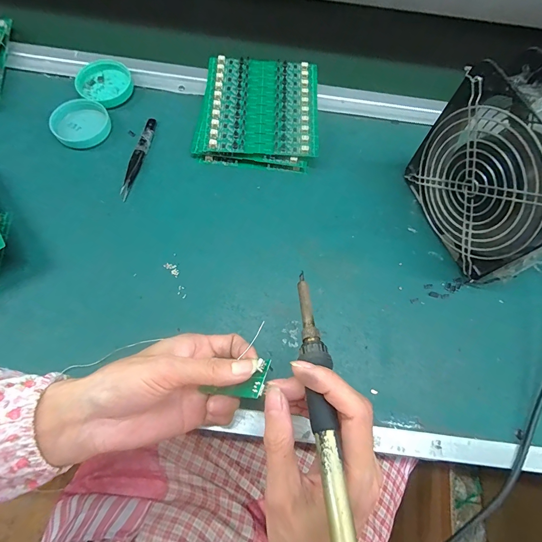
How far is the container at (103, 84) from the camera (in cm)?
40.9
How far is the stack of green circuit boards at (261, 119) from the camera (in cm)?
39.8
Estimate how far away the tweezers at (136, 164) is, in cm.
37.8
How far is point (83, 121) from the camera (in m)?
0.380
